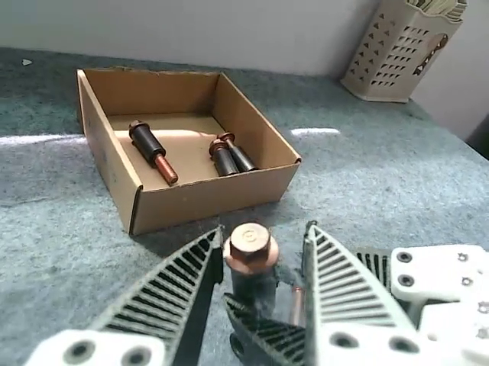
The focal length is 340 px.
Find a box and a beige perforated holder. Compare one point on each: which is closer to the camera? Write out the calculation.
Box: pixel (206, 202), depth ≈ 27.1 cm
Beige perforated holder: pixel (401, 46), depth ≈ 56.5 cm
Compare the depths: 27.1 < 56.5
Closer to the camera: box
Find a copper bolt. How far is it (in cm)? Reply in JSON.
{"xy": [250, 248], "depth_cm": 12.0}
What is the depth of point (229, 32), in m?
0.49
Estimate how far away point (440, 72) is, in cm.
76.6
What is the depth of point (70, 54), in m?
0.41
